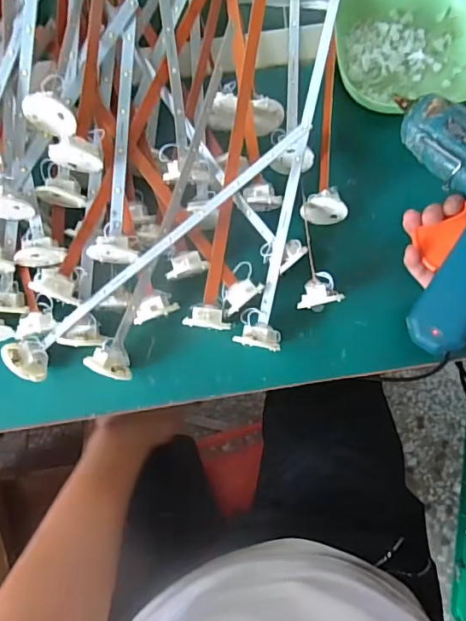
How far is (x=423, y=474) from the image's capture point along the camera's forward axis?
108.2 centimetres

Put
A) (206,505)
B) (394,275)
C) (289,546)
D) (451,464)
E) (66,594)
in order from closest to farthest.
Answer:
(66,594), (394,275), (289,546), (206,505), (451,464)

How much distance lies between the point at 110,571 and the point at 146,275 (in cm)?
24.5

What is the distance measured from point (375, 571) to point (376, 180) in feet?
1.218

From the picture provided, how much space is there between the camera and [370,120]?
45.5 cm

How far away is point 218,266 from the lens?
1.337ft

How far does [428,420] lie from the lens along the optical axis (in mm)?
1112

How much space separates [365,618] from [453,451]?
859mm

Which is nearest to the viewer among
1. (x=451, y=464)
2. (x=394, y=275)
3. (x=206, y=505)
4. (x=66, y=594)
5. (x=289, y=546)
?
(x=66, y=594)

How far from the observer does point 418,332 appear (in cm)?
37.6

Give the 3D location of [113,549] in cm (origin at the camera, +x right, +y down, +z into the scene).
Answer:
(-10.1, 20.3, 40.7)

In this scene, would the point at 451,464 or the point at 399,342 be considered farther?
the point at 451,464

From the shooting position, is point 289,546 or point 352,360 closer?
point 352,360

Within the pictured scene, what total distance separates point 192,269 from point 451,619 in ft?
3.416

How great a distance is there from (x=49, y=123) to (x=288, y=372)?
0.274m

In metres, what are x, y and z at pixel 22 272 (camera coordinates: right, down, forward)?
(-0.170, -0.030, 0.411)

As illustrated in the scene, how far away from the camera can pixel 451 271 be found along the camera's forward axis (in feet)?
1.226

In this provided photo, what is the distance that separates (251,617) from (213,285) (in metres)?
0.256

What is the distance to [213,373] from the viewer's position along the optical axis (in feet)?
1.367

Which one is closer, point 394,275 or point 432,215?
point 432,215

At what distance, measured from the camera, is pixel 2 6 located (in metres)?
0.436

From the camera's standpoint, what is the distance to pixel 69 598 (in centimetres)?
35.8

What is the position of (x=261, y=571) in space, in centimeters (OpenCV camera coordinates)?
(2.6, 23.3, 42.2)
